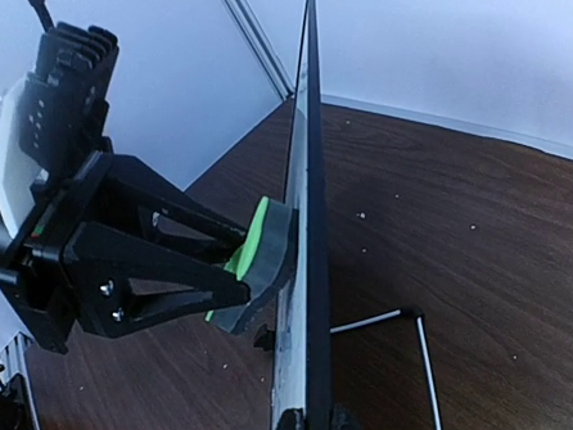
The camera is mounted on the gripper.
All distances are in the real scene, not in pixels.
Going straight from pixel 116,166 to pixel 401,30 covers 0.455 meters.
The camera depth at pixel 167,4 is 0.696 meters.
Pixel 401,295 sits 0.417 meters from the camera.
